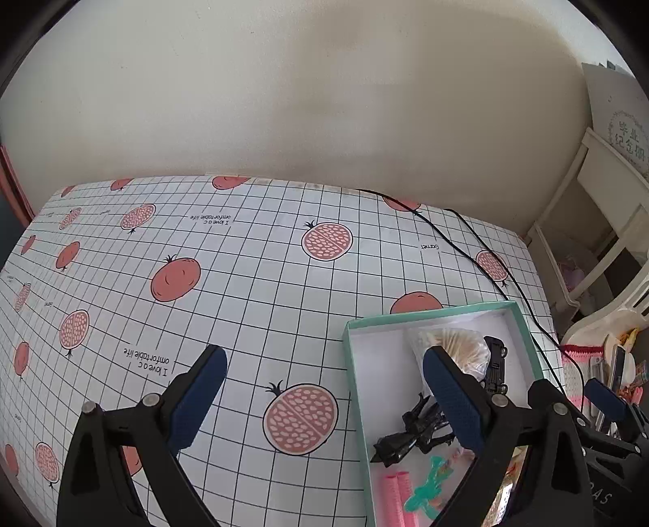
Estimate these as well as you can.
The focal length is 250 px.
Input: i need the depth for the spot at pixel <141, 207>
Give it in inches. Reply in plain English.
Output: Somewhere near 13.4 inches.
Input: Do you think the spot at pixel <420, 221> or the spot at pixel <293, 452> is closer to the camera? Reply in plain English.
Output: The spot at pixel <293, 452> sits closer.
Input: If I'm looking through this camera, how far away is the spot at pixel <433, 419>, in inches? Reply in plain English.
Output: 7.0 inches from the camera.
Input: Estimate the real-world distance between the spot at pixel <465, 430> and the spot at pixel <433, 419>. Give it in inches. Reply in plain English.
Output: ~5.5 inches
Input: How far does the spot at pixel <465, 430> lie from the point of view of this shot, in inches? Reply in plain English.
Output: Depth: 2.5 inches.
